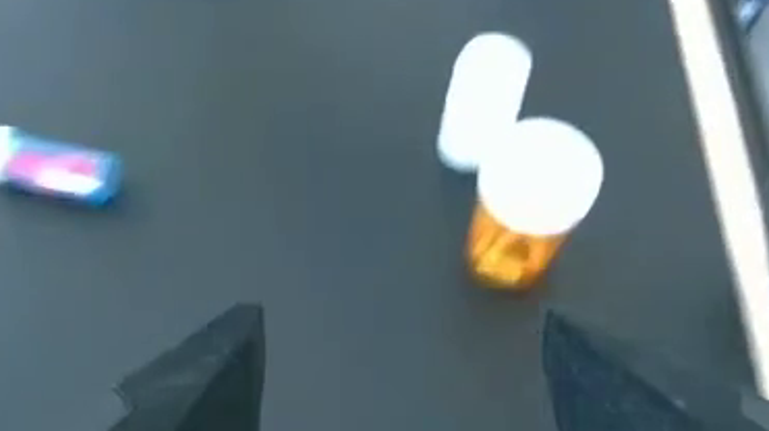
### Where would you grab the white cap at <539, 170>, its right or left side, to pull it in toward the middle of the image? Answer in JSON.
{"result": "left"}

### If this photo were flipped top-to-bottom, on which side would the white cap at <539, 170> appear, right or left? Answer in JSON.
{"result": "right"}

### Turn the image a quarter turn counterclockwise. Which of the white bottle at <494, 63> or the white cap at <539, 170> would then be further left? Answer in JSON.
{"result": "the white bottle"}

